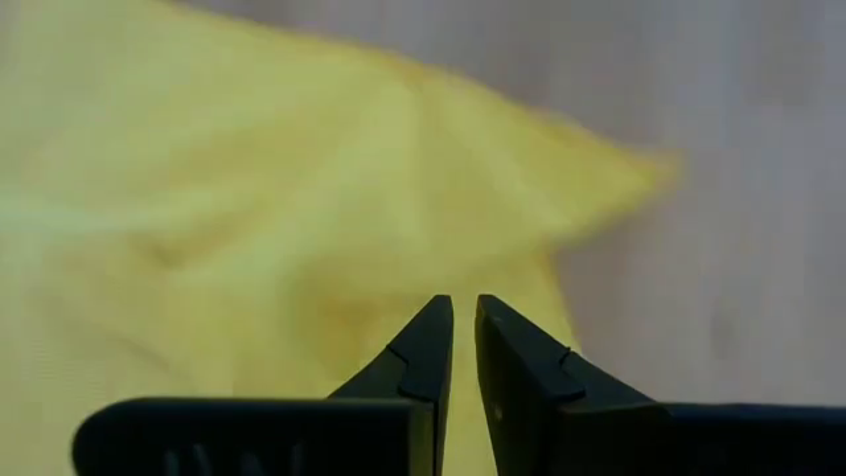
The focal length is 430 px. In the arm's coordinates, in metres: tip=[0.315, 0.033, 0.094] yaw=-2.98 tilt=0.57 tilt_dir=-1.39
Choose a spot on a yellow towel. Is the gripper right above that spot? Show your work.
Yellow towel: at (266, 198)
Where the gripper would land: (450, 327)
Offset right in the image: about -0.093 m
Offset up in the image: about 0.063 m
Image right, in the arm's axes = (cos(yaw), sin(yaw)) = (cos(-2.98), sin(-2.98)) = (-0.987, -0.161)
Image up, in the arm's axes = (-sin(yaw), cos(yaw)) = (0.161, -0.987)
Move = offset right * image right + offset up * image up = -0.093 * (-0.987, -0.161) + 0.063 * (0.161, -0.987) = (0.102, -0.047) m
New position = tip + move = (0.315, 0.033) + (0.102, -0.047) = (0.417, -0.014) m
Distance to move = sqrt(0.102^2 + (-0.047)^2) = 0.112 m
Lined up (within 0.02 m)? 0.112 >= 0.02, so no
